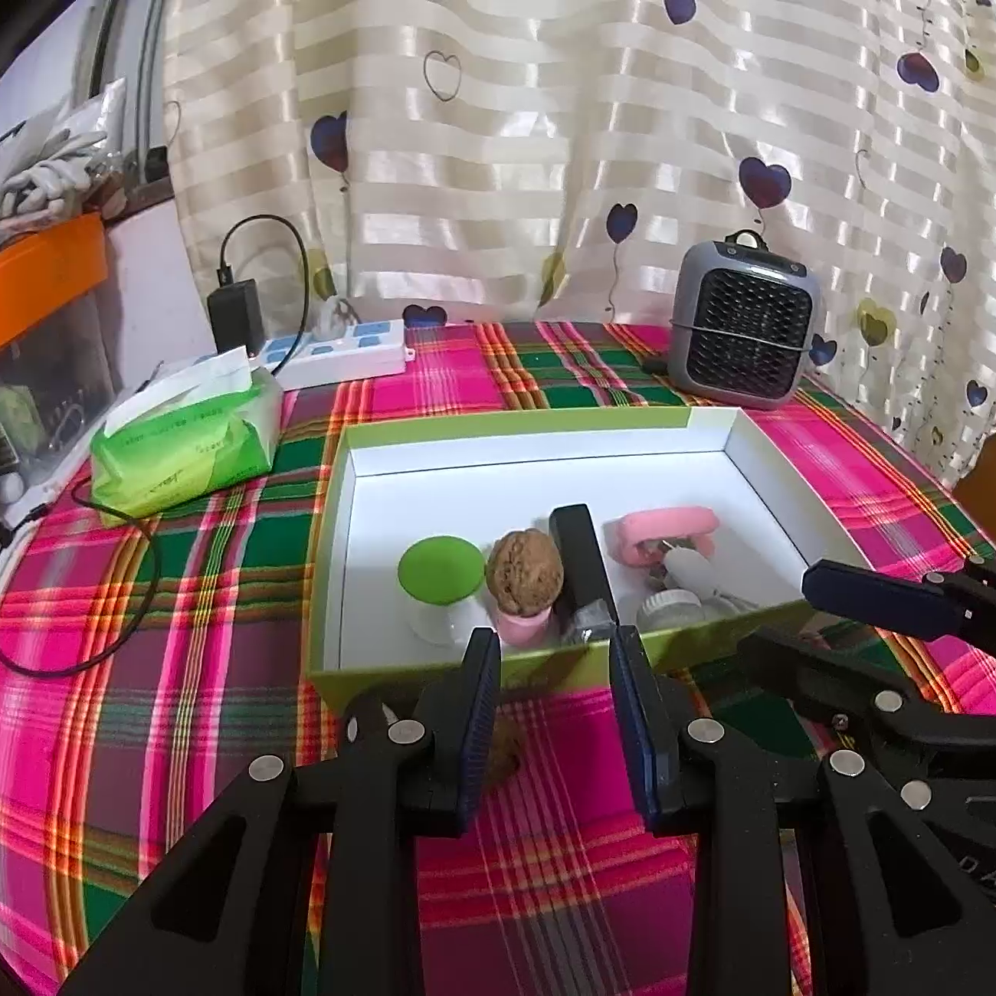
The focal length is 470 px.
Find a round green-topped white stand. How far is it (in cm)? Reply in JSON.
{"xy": [437, 573], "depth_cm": 17.2}
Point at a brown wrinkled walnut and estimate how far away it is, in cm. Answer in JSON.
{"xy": [524, 571], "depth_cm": 16.0}
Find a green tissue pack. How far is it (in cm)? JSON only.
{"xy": [187, 445], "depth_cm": 22.0}
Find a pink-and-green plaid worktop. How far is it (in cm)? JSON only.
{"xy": [172, 583], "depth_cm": 18.4}
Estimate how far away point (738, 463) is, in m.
0.29
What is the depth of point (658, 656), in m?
0.17
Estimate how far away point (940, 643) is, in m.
0.20
